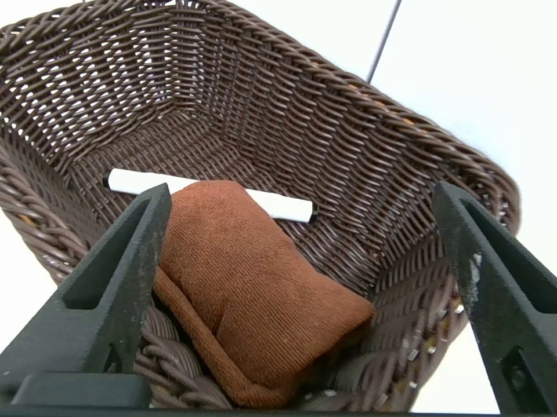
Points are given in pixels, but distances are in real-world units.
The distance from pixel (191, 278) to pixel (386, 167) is 0.144 m.
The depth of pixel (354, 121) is 0.242 m.
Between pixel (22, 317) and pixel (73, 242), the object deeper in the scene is pixel (22, 317).
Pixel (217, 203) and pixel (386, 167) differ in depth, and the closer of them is pixel (217, 203).
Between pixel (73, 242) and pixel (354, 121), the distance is 0.176 m.
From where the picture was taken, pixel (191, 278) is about 0.170 m away.
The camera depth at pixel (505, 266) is 0.092 m.
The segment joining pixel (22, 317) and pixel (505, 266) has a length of 0.253 m.
